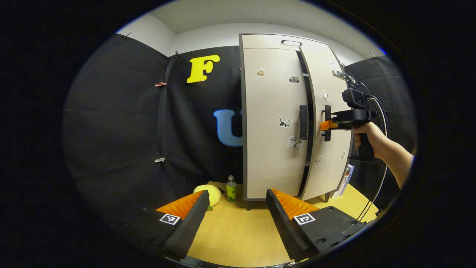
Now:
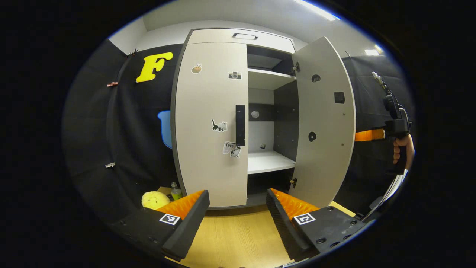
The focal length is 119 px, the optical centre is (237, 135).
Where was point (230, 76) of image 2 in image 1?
[290, 80]
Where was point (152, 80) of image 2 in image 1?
[204, 81]
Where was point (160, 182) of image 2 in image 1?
[210, 176]
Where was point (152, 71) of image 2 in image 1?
[202, 72]
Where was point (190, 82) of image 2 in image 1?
[257, 84]
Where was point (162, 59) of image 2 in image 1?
[210, 61]
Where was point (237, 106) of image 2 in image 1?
[301, 106]
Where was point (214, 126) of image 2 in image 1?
[281, 123]
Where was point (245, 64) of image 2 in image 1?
[300, 69]
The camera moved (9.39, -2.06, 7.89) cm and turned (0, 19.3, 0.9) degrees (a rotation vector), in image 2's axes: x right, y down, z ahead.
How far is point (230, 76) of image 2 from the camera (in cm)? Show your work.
Same point in image 1: (290, 80)
Lens distortion: too large to triangulate
Depth by eye ≈ 38.3 cm
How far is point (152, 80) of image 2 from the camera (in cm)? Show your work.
Same point in image 1: (204, 81)
Lens distortion: too large to triangulate
Depth by eye ≈ 64.1 cm
